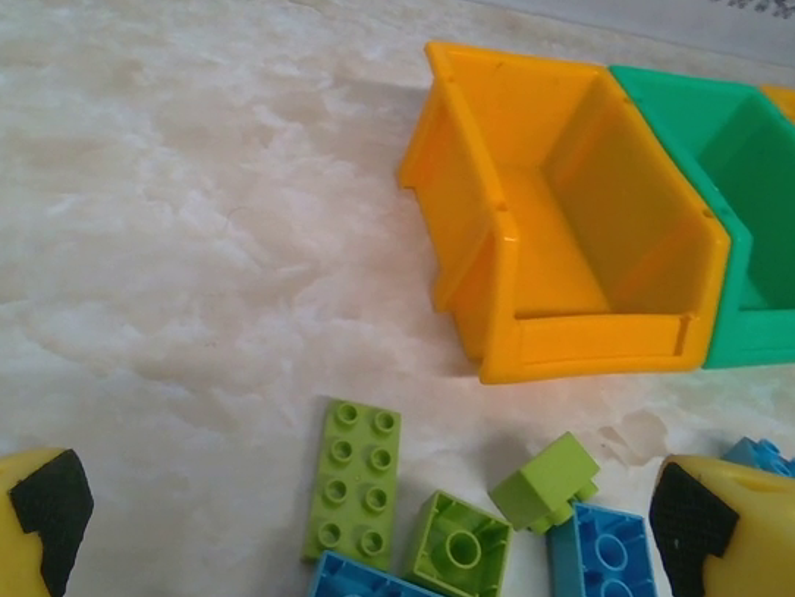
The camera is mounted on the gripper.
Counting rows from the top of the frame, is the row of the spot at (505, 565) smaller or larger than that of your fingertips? larger
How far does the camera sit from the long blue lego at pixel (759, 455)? 0.264 m
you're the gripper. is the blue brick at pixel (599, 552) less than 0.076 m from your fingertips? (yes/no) no
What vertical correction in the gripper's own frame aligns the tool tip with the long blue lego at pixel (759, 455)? down 0.121 m
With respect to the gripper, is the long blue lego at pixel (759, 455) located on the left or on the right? right
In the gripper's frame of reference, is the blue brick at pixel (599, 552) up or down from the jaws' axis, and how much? down 0.126 m
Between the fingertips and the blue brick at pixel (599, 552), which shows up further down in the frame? the blue brick at pixel (599, 552)
